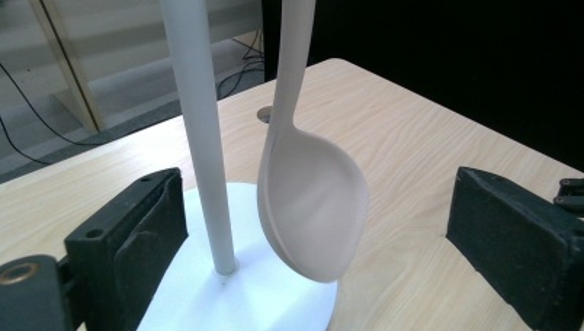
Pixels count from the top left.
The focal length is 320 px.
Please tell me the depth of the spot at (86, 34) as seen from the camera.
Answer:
About 1163 millimeters
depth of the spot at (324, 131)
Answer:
About 468 millimeters
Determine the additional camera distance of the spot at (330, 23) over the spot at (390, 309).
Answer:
About 980 millimeters
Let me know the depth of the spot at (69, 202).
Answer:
About 340 millimeters
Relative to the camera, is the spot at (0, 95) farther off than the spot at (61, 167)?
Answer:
Yes
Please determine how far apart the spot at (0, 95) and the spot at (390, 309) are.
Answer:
About 1408 millimeters
